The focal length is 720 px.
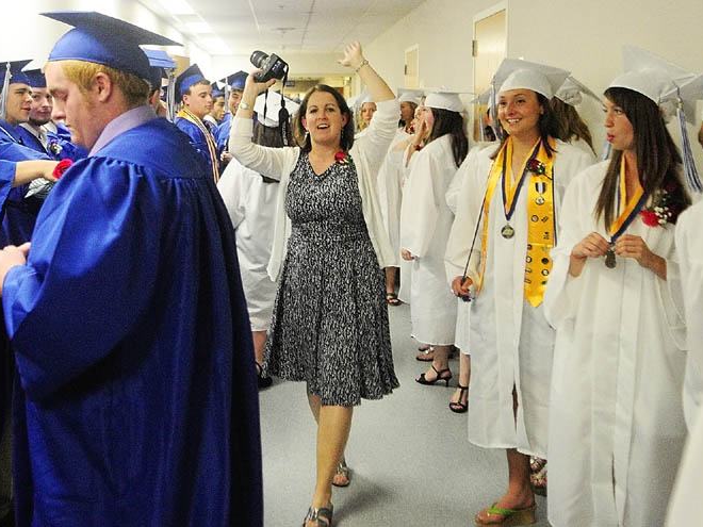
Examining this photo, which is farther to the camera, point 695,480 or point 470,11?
point 470,11

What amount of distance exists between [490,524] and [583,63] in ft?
8.24

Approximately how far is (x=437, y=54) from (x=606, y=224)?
6.09m

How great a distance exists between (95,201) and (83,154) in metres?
2.46

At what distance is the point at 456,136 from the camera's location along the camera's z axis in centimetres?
436

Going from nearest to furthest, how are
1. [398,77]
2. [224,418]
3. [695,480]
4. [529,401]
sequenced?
[695,480]
[224,418]
[529,401]
[398,77]

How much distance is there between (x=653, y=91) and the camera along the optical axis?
7.51ft

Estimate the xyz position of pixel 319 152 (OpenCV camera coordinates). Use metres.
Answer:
(-0.13, -0.43, 2.81)

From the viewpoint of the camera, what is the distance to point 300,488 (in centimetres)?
305

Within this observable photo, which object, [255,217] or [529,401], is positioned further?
[255,217]

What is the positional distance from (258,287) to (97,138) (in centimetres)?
271

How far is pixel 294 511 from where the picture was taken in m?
2.86

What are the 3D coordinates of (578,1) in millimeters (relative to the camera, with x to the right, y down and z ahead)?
(1261, -1453, 4005)

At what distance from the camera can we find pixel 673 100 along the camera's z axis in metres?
2.24

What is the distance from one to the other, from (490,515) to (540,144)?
4.66ft

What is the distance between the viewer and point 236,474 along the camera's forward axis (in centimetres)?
178

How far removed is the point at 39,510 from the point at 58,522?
54mm

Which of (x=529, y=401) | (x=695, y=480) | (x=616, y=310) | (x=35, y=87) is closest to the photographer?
(x=695, y=480)

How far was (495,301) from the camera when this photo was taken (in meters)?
2.76

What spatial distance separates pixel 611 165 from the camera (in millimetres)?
2353

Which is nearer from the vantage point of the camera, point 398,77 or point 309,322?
point 309,322

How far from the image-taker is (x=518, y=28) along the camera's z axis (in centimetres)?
503

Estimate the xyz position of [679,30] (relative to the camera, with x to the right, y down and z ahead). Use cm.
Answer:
(138, -98, 303)
